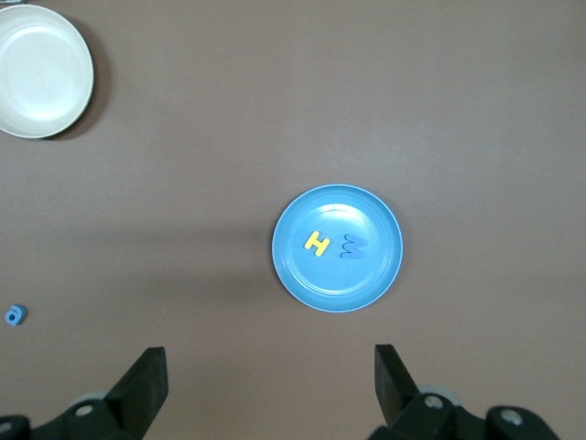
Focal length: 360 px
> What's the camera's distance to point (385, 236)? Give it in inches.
21.5 inches
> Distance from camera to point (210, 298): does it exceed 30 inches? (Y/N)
N
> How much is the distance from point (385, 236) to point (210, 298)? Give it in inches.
11.7 inches
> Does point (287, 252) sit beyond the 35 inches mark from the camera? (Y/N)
N
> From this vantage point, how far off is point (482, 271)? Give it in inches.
21.8 inches
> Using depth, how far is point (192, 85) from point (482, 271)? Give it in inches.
21.3 inches
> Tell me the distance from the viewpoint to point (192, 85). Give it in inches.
21.8 inches
